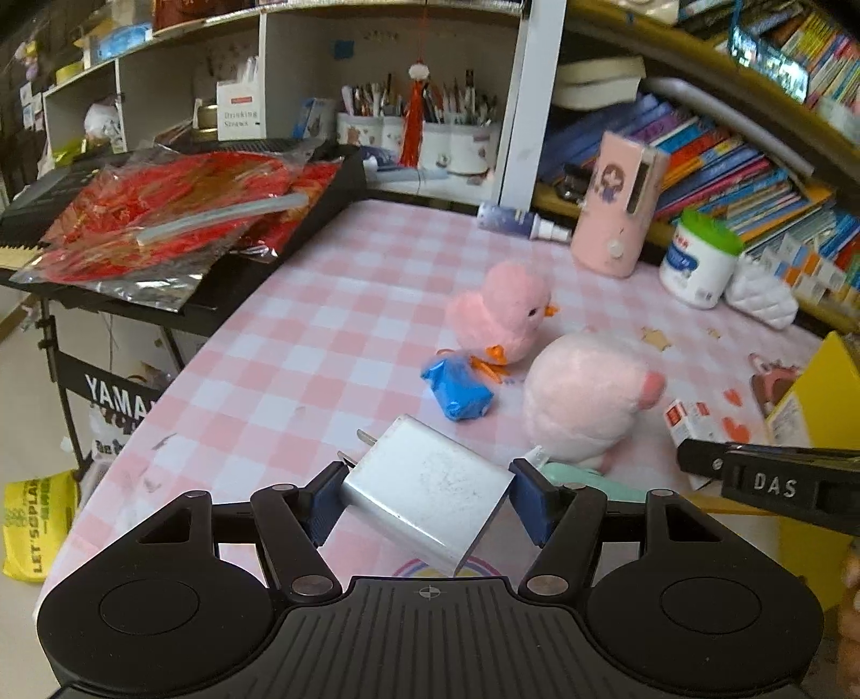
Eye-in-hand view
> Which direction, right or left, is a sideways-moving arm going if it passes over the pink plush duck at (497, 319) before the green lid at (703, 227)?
Right
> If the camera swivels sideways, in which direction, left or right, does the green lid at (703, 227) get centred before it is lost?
Right
